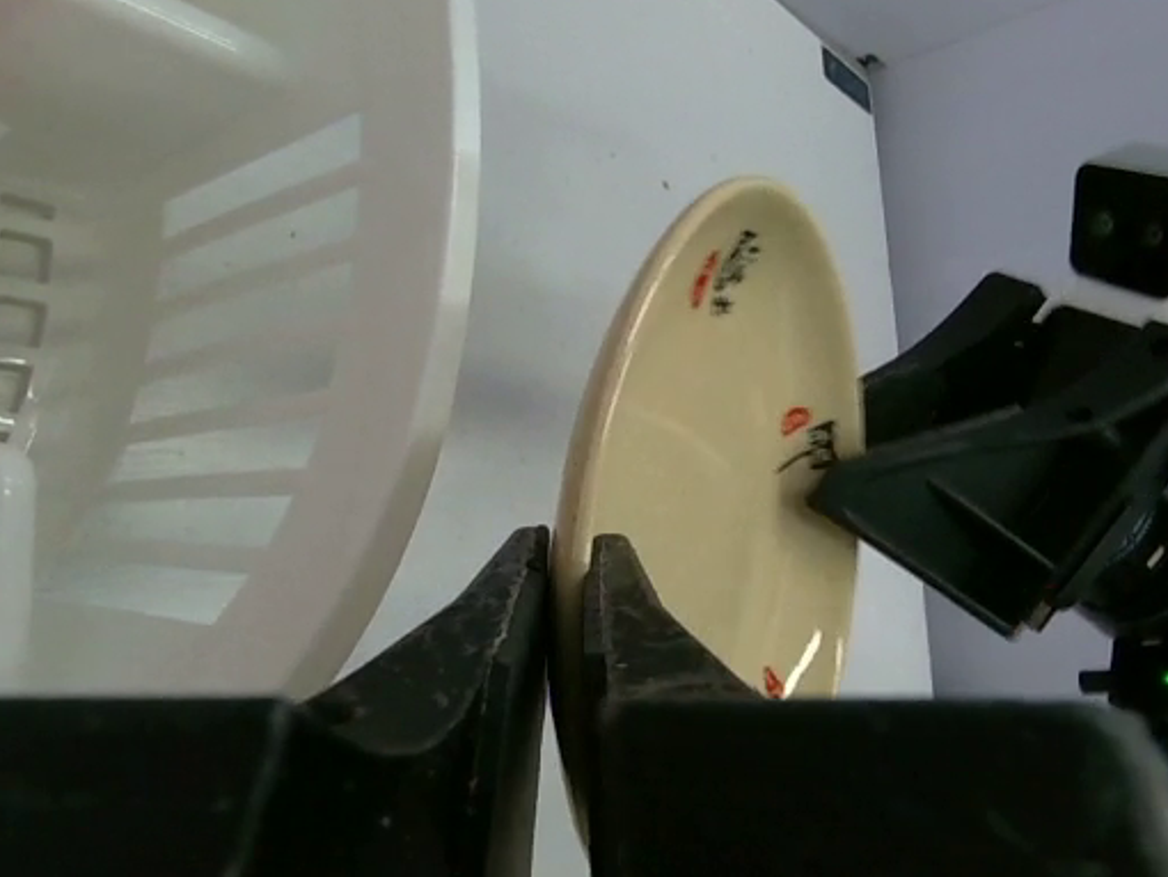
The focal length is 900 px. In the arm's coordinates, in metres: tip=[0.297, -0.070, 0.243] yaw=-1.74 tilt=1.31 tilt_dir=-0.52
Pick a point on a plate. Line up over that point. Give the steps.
Plate: at (720, 406)
Going straight down, the gripper lands at: (309, 581)
Offset right in the image ≈ 0.054 m
Offset up in the image ≈ 0.039 m
Image right, in the arm's axes = (cos(yaw), sin(yaw)) = (cos(-1.74), sin(-1.74)) = (-0.168, -0.986)
Image up, in the arm's axes = (-sin(yaw), cos(yaw)) = (0.986, -0.168)
Move = offset right * image right + offset up * image up = 0.054 * (-0.168, -0.986) + 0.039 * (0.986, -0.168) = (0.029, -0.060) m
Goal = tip + move = (0.297, -0.070) + (0.029, -0.060) = (0.326, -0.130) m
Length of the move = sqrt(0.029^2 + (-0.060)^2) = 0.067 m
Lined up to begin with (within 0.02 m)? 0.067 >= 0.02, so no
